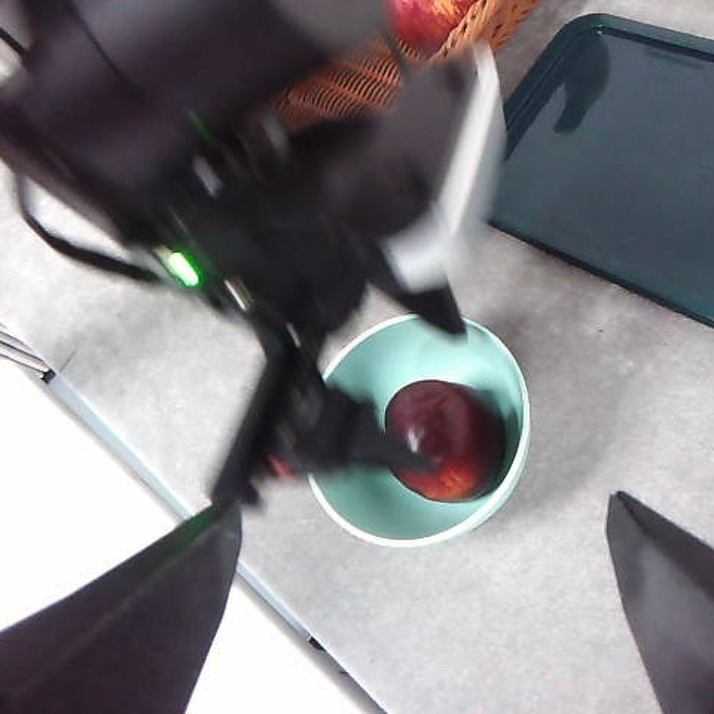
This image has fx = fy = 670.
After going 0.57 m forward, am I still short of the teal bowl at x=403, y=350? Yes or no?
No
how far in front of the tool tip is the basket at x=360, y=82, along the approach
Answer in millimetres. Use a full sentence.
In the gripper's forward direction, the gap from the tips to the basket at x=360, y=82 measures 434 mm.
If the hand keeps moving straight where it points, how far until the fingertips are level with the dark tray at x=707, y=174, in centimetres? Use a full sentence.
The fingertips would draw even with the dark tray at x=707, y=174 after a forward move of 28.5 cm.
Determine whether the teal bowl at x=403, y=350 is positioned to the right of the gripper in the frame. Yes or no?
No
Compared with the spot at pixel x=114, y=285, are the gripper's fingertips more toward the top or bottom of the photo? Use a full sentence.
The gripper's fingertips are nearer the bottom of the photo than the spot at pixel x=114, y=285.
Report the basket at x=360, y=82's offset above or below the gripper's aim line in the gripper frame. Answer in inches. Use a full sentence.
The up/down move of the end effector in its own frame that lines it up with the basket at x=360, y=82 is 3.2 in up.
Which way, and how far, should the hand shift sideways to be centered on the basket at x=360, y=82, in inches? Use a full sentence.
The left/right displacement of the basket at x=360, y=82 relative to the tool tip is 1.8 in to the left.
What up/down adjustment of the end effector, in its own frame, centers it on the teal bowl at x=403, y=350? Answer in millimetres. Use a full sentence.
The TCP, moving up or down in the tool frame to center on the teal bowl at x=403, y=350, needs to go 62 mm down.
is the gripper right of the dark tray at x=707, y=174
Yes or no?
No
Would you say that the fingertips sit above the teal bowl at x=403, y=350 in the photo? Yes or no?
No.
